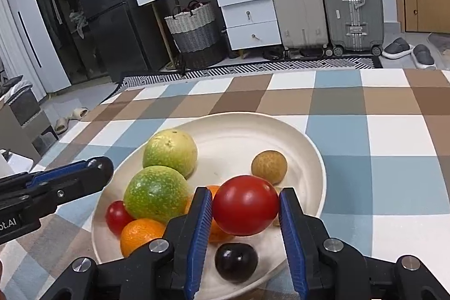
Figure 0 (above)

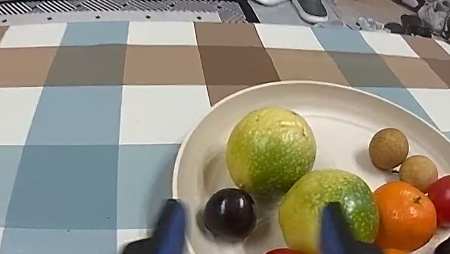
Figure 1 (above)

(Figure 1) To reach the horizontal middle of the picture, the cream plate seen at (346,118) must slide left.
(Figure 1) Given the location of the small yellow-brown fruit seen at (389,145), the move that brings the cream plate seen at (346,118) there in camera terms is 2.4cm right, 2.1cm down and 4.8cm back.
